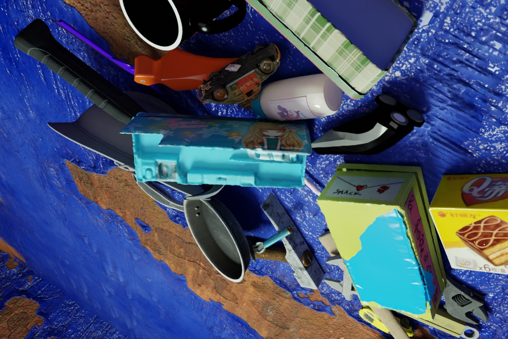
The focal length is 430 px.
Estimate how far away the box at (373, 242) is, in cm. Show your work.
Endpoints: (364, 164), (398, 311)
Real size ≈ 20.8 cm
Apparent size = √((398 - 364)² + (311 - 164)²) = 151 px
Distance from the camera = focal length · real size / apparent size = 430 · 20.8 / 151 = 59.2 cm
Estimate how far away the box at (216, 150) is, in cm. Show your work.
Endpoints: (121, 132), (310, 143)
Real size ≈ 23.7 cm
Apparent size = √((310 - 121)² + (143 - 132)²) = 189 px
Distance from the camera = focal length · real size / apparent size = 430 · 23.7 / 189 = 53.9 cm
